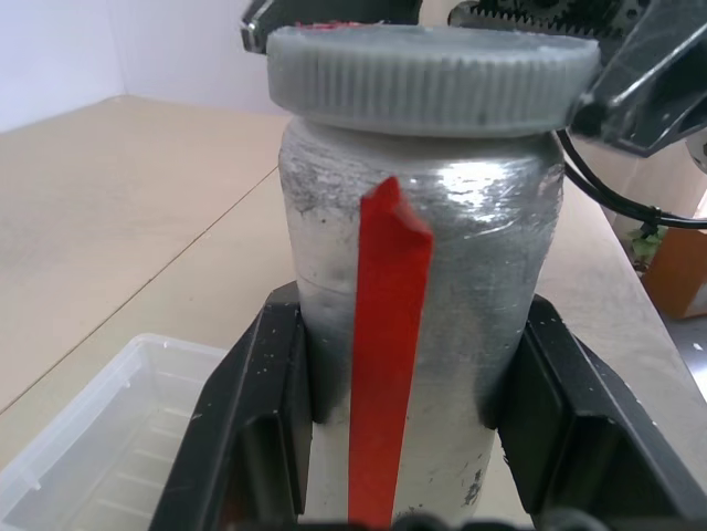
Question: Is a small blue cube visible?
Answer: No

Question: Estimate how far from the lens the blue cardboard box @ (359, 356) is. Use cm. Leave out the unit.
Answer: Not visible

Question: Give the pixel coordinates of the lidded jar.
Answer: (414, 278)

